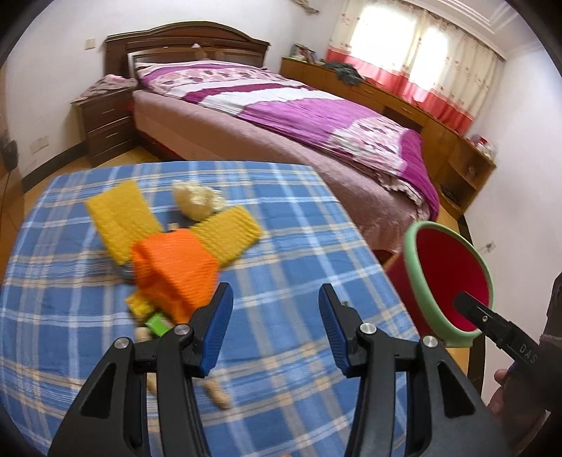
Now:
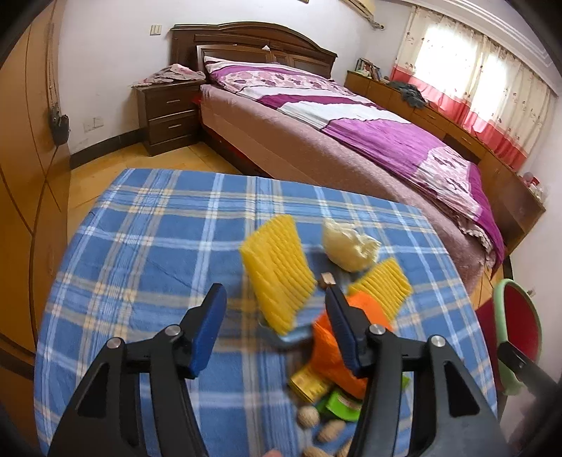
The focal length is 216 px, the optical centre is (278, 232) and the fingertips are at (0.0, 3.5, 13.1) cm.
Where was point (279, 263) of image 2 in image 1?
[120, 214]
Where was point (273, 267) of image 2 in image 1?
[113, 216]
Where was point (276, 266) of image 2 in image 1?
[117, 216]
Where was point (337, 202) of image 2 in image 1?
[208, 170]
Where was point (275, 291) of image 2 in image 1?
[114, 233]
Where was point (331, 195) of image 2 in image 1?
[204, 166]
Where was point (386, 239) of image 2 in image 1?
[251, 194]
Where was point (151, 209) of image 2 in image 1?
[67, 201]
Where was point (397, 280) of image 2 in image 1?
[243, 223]
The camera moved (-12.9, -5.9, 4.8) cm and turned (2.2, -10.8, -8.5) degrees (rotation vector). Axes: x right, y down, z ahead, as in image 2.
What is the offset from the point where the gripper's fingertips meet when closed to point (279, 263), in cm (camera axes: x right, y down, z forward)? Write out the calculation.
Match in image 1: (120, 214)
Lens distortion: too large to triangulate
Estimated depth: about 16.0 cm
Right of the camera = (x - centre x) * depth / focal length = (279 - 278) * 16.0 / 216 = 0.1 cm
Down from the camera = (y - centre y) * depth / focal length = (263 - 232) * 16.0 / 216 = 2.3 cm
From the fingertips = (right, down, depth) - fingertips = (0.1, 2.3, 16.0) - (0.0, 3.5, 13.1) = (0.1, -1.2, 2.9) cm
Between the fingers? no
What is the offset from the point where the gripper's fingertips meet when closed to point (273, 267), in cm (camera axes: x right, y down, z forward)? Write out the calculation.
Match in image 1: (113, 216)
Lens distortion: too large to triangulate
Estimated depth: about 15.3 cm
Right of the camera = (x - centre x) * depth / focal length = (273 - 278) * 15.3 / 216 = -0.4 cm
Down from the camera = (y - centre y) * depth / focal length = (267 - 232) * 15.3 / 216 = 2.5 cm
From the fingertips = (right, down, depth) - fingertips = (-0.4, 2.5, 15.3) - (0.0, 3.5, 13.1) = (-0.4, -1.0, 2.2) cm
Between the fingers? no
